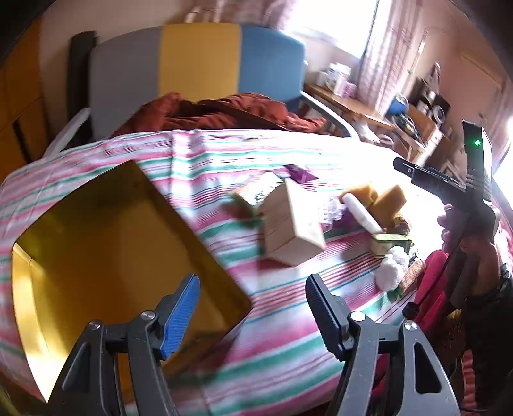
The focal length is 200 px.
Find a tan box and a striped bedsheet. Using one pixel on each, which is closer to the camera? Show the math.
Tan box: at (292, 233), depth ≈ 20.7 cm
Striped bedsheet: at (276, 369), depth ≈ 16.9 cm
Depths: 16.9 < 20.7
Closer: striped bedsheet
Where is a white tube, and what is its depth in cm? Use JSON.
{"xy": [355, 207], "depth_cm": 27.8}
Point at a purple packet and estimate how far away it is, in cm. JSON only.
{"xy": [301, 175], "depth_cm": 35.6}
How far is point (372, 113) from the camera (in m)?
1.02
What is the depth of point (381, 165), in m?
0.53
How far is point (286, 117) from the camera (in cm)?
62.6
